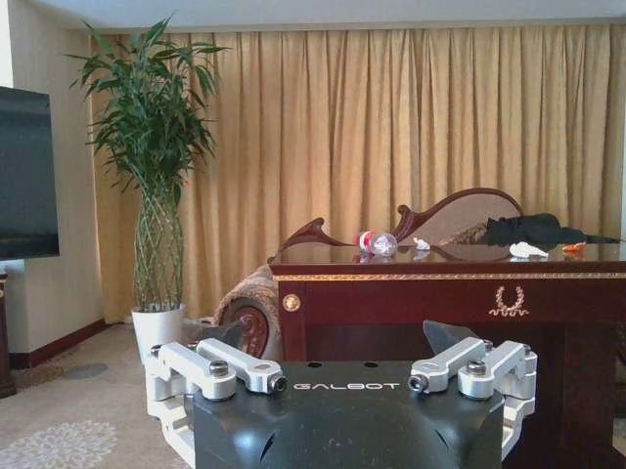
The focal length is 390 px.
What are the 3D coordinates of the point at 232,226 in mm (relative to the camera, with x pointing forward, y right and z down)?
(3017, -670, -107)

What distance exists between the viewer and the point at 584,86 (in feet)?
9.75

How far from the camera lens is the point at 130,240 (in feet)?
10.06

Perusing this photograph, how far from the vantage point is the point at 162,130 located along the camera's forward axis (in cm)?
225.2

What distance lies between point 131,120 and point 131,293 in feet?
5.00

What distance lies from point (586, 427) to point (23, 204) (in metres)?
2.76

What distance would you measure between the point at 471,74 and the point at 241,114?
1.81 meters

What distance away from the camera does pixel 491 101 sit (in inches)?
116.57

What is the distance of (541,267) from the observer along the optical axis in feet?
3.03

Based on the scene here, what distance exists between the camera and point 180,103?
2384mm

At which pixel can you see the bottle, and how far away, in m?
(375, 242), 1.049 m

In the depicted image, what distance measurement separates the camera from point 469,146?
2.99 metres

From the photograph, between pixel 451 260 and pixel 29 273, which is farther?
pixel 29 273

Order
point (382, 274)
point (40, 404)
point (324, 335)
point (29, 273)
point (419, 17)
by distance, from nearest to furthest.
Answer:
point (382, 274)
point (324, 335)
point (40, 404)
point (29, 273)
point (419, 17)

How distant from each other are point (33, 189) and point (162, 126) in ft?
2.56

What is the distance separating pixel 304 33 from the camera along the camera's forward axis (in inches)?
115.31

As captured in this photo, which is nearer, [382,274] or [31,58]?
[382,274]

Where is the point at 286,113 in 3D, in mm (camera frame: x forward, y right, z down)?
(2970, -244, -977)
